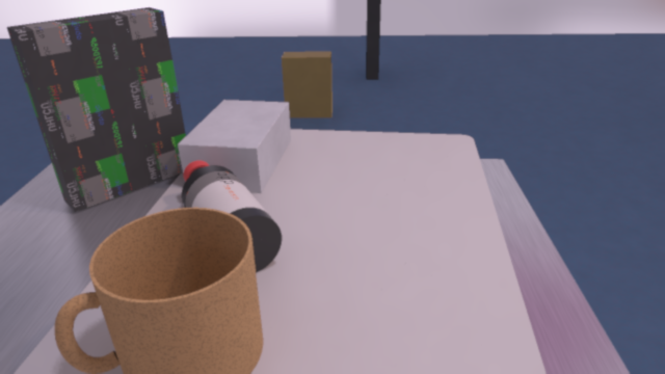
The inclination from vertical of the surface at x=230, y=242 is 0°.
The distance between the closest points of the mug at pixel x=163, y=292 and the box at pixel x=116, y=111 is 20.3cm.
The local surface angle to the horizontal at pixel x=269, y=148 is 90°.
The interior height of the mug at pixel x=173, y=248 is 8.5cm.
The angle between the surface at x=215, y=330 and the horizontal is 90°.
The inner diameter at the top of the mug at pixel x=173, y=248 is 9.3cm.
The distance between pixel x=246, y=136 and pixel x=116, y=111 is 13.4cm.
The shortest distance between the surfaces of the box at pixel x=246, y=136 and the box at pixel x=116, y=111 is 1.2cm.
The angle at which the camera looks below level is 29°.
